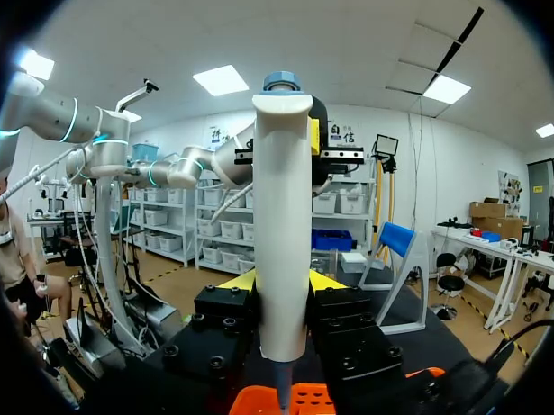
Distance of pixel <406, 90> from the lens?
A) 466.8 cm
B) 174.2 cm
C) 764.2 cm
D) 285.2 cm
B) 174.2 cm
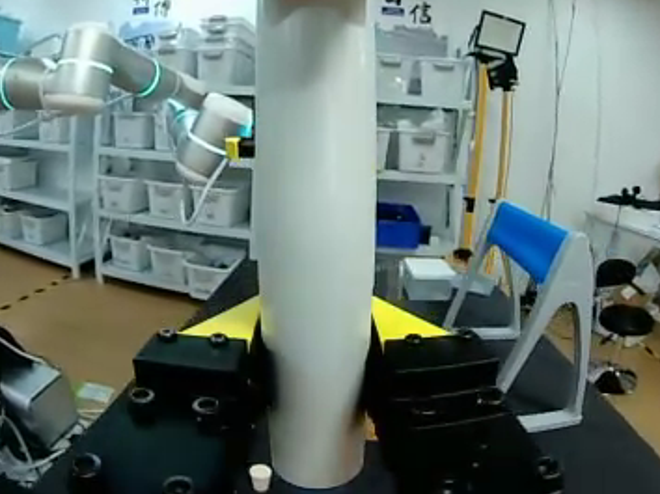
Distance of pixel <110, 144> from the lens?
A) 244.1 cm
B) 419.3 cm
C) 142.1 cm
A) 244.1 cm
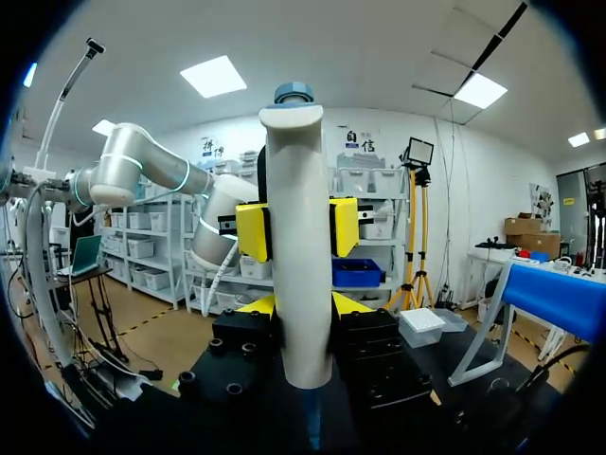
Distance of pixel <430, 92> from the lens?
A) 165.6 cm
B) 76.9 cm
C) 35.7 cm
A) 165.6 cm
